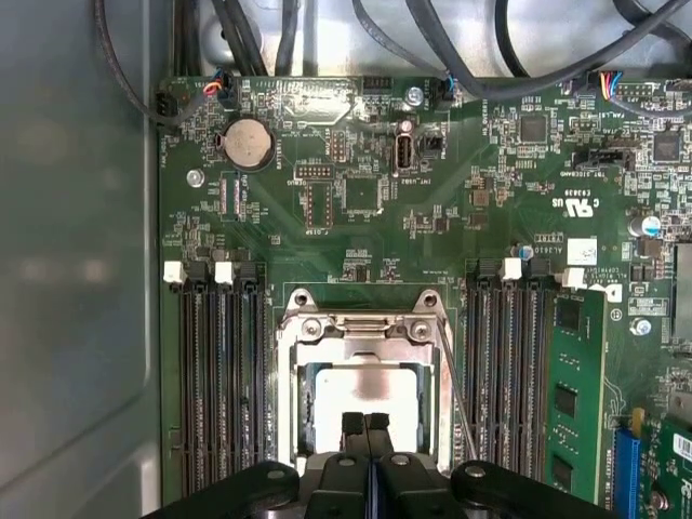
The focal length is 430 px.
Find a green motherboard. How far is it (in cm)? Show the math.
Pixel: (363, 194)
Edges: (161, 289), (680, 298)
Size in the image = sqrt((680 - 161)^2 + (298 - 289)^2) = 519 px
Actual size ≈ 22.6 cm
Depth = focal length * actual size / size in the image = 430 * 22.6 / 519 = 18.7 cm
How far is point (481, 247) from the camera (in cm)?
18.6
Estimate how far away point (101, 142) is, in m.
0.15
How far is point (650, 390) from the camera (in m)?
0.19
